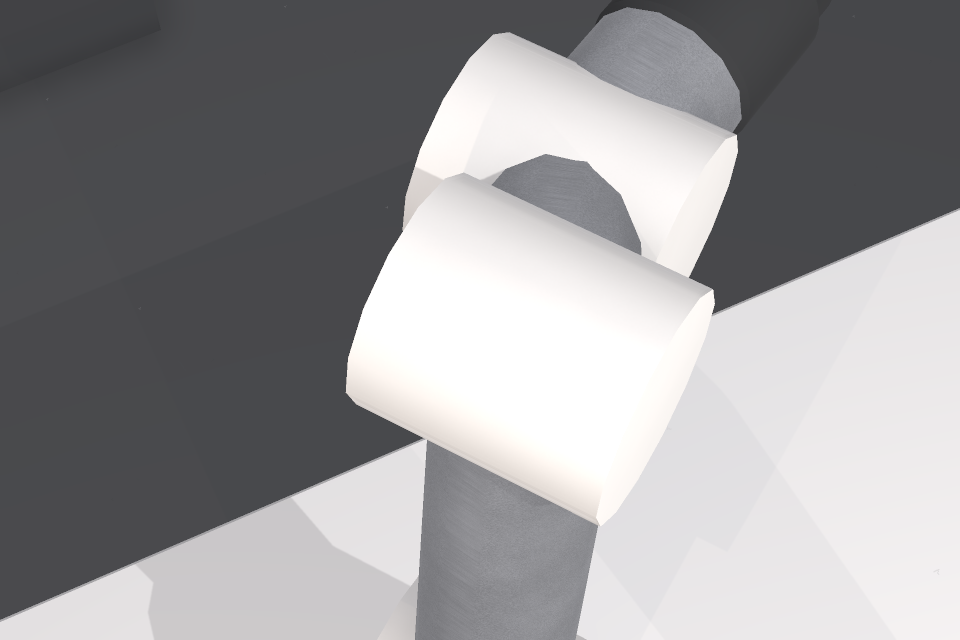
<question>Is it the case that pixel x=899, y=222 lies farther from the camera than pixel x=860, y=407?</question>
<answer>Yes.</answer>
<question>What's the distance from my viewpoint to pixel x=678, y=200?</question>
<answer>2.8 ft.</answer>
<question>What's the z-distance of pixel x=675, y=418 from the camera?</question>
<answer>4.2 ft.</answer>
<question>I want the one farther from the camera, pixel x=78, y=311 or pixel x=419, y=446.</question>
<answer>Pixel x=78, y=311.</answer>
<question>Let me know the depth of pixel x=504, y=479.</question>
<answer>2.7 ft.</answer>
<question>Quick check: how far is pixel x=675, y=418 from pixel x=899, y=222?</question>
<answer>2.9 ft.</answer>
